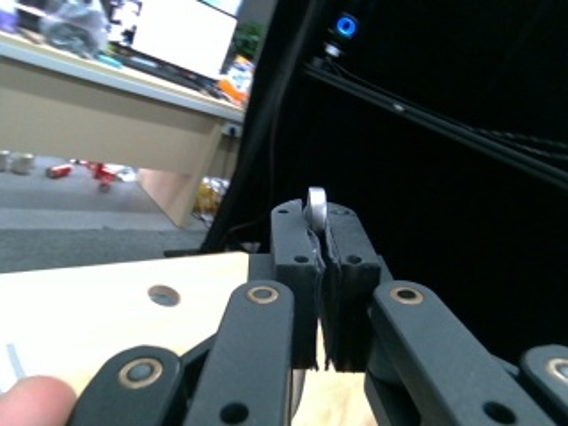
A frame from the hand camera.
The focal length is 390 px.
What's the range from the camera to pixel column 535, row 297? (in feet) Leave out the unit. 3.6
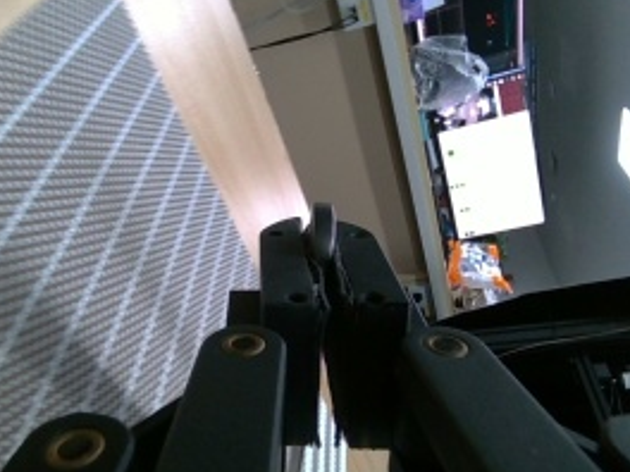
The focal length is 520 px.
What's the range from the camera to pixel column 488, row 3? (in feet) Leave out the unit. 5.8
